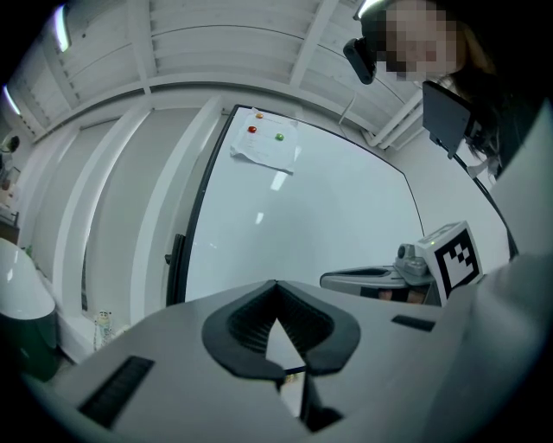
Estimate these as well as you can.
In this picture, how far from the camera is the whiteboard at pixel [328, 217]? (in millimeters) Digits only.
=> 372
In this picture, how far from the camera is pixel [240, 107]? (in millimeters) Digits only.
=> 446
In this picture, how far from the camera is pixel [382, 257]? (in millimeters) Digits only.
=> 387
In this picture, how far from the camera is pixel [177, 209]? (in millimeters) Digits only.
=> 704
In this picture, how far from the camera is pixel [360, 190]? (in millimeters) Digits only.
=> 461
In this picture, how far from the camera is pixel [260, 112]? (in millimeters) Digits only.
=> 464
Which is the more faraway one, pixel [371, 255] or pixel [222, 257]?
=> pixel [371, 255]
